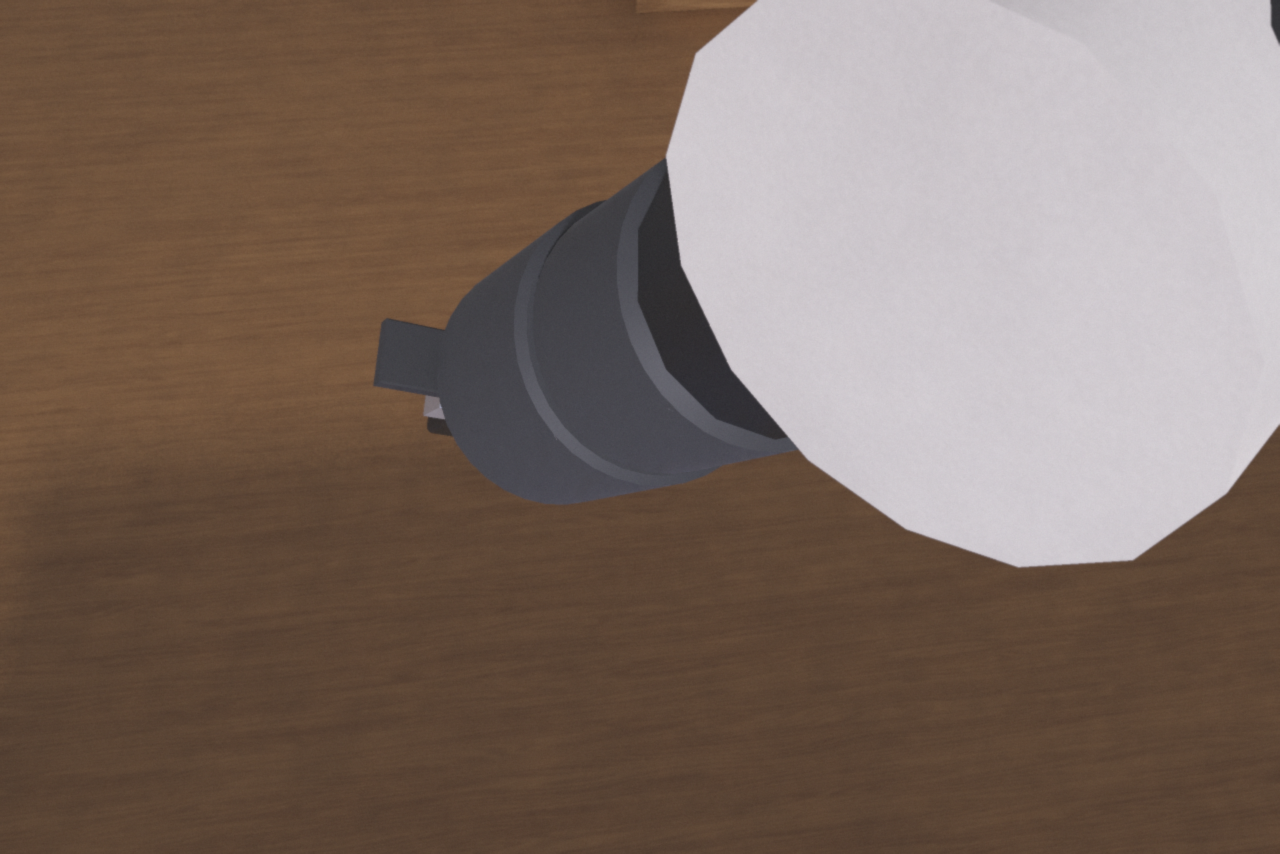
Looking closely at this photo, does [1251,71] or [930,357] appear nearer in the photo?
[1251,71]

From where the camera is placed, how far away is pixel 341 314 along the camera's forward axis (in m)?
1.85

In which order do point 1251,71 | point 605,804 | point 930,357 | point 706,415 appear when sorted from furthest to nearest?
point 605,804
point 706,415
point 930,357
point 1251,71

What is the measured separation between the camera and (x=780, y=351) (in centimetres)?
14.2

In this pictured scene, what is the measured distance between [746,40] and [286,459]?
5.347 feet

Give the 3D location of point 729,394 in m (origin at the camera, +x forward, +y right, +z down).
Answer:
(0.182, 0.014, -0.005)

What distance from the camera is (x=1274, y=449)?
169.7 cm

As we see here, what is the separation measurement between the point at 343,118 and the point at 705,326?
2.17 metres

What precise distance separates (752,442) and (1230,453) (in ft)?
0.33

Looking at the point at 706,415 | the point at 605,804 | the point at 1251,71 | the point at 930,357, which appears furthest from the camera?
the point at 605,804

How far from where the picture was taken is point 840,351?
0.13m

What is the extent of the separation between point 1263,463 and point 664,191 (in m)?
1.75

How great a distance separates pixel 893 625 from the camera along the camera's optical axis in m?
1.50

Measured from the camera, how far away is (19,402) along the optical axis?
5.634 ft

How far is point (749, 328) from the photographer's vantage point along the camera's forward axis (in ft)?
0.47

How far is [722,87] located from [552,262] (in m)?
0.10

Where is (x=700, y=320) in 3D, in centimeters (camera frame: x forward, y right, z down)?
(17.5, 0.9, -1.6)

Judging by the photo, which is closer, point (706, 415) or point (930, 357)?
point (930, 357)

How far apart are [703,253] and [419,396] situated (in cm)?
163.2

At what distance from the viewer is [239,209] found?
2008 millimetres

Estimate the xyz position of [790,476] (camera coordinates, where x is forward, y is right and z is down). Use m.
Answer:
(1.651, 0.219, 0.072)

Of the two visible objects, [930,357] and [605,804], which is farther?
[605,804]

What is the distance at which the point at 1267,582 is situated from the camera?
1548 millimetres
